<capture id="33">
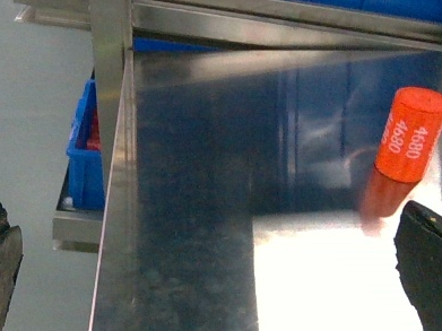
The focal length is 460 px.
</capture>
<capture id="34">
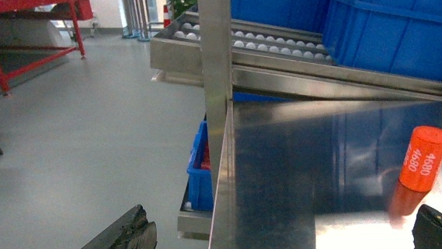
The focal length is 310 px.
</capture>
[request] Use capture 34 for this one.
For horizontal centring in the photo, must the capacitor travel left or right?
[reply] Left.
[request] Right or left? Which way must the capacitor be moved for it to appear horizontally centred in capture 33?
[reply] Left.
